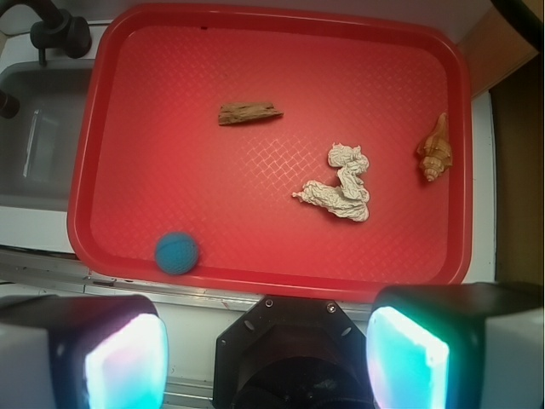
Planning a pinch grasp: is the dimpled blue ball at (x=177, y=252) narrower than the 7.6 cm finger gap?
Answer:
yes
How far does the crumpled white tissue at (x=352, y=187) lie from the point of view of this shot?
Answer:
around 26.5 cm
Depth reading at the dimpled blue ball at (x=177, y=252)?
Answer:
around 26.1 cm
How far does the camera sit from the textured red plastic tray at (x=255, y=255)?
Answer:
around 28.7 cm
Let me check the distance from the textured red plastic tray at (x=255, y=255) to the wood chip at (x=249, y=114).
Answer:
around 14.4 cm
